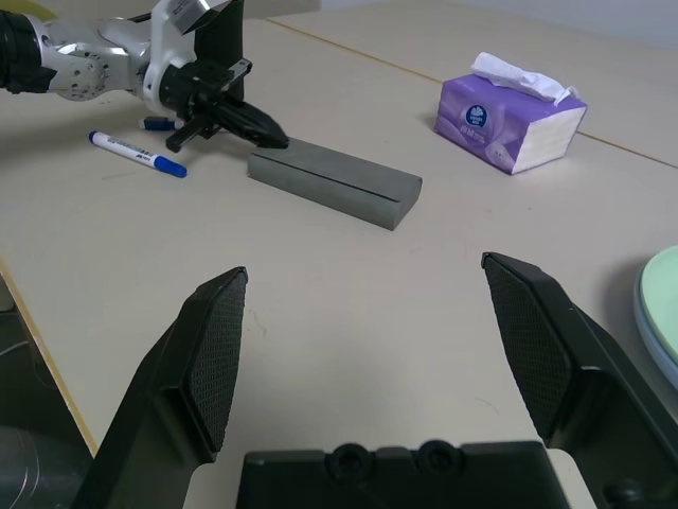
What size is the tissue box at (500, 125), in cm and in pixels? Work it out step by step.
Real span ≈ 14.6 cm
Edges: (437, 112), (570, 141)
Span in the image = sqrt((570 - 437)^2 + (141 - 112)^2) = 136 px
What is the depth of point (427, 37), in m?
0.830
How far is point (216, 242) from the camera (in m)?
0.332
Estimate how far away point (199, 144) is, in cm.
45.1
